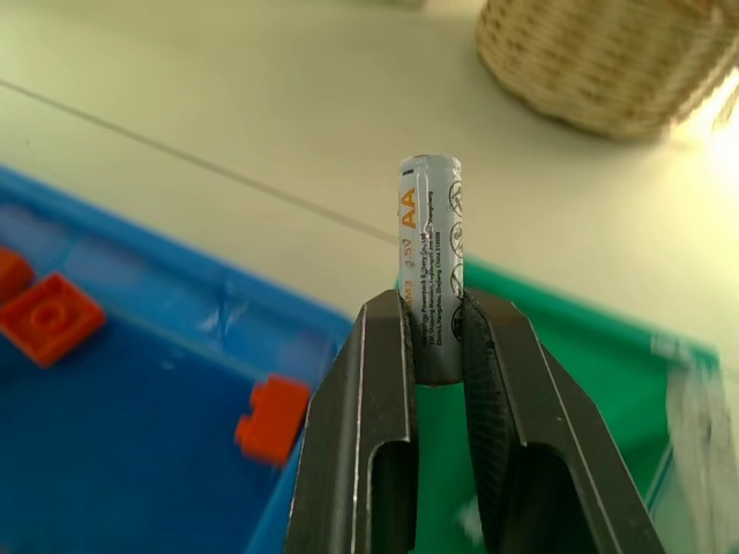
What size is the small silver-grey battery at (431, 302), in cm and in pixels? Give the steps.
Physical size ≈ 4.6 cm
Endpoints: (431, 155), (431, 383)
Apparent size = 383 − 155 = 228 px
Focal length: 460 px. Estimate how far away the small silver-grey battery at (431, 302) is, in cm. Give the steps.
Distance = focal length × physical size ÷ apparent size = 460 × 4.6 ÷ 228 = 9.3 cm
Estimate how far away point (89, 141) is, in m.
0.276
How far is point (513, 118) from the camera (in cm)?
34.9
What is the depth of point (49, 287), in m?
0.193
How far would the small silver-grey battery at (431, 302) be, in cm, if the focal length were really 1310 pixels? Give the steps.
Distance = focal length × physical size ÷ apparent size = 1310 × 4.6 ÷ 228 = 26.4 cm
